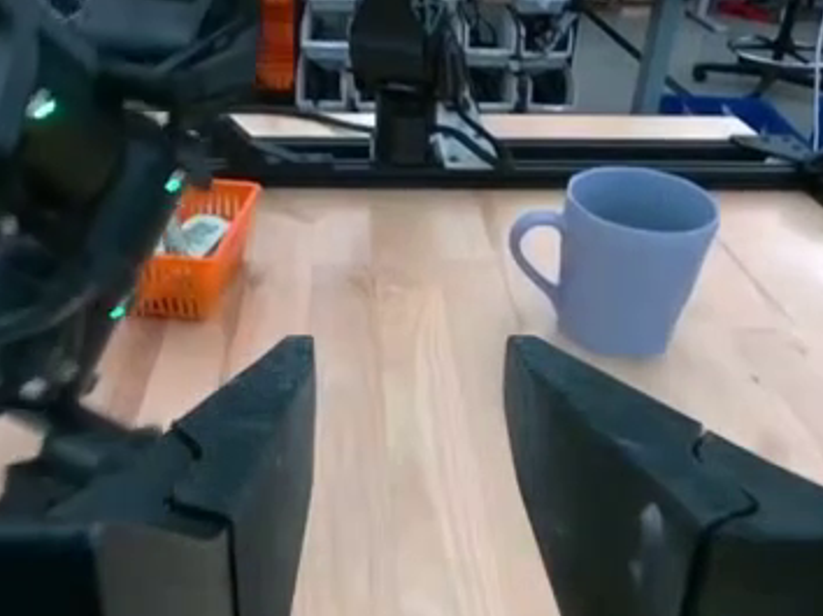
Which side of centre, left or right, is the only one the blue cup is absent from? left
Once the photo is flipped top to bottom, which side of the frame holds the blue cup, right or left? right
